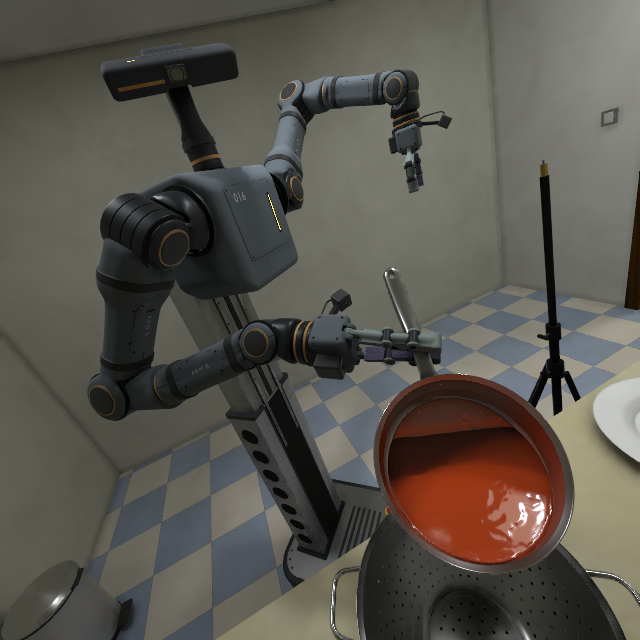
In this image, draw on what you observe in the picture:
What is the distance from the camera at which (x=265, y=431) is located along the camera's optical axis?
862 mm

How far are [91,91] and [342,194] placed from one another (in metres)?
1.573

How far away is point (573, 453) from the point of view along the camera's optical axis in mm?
534

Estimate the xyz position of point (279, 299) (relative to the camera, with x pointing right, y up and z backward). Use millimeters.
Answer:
(-315, 159, -2291)

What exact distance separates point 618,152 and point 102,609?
371.4 centimetres

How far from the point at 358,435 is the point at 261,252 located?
1579mm

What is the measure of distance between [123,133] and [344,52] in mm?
1504

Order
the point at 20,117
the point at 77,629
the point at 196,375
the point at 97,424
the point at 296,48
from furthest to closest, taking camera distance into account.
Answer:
the point at 97,424 → the point at 296,48 → the point at 20,117 → the point at 77,629 → the point at 196,375

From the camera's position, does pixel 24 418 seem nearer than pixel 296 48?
Yes

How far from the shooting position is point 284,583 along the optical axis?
1.273 m

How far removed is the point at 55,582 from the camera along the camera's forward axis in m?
1.178

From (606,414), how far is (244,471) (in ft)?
6.130

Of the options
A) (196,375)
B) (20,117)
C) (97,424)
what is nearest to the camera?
(196,375)

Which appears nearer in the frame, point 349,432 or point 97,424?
point 349,432

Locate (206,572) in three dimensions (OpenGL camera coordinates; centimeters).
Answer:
(-54.4, -121.0, -141.2)

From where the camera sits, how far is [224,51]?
1.654 ft

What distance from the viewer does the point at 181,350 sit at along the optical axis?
2.142 meters

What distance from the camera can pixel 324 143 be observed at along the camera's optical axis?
2086 millimetres

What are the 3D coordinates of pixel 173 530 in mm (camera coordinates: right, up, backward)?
(-831, -1194, -1671)

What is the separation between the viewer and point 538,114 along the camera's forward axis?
86.41 inches

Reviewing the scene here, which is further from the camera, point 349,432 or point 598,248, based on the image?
point 598,248

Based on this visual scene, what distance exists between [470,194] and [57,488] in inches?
143.14

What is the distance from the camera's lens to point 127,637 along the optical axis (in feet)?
4.172
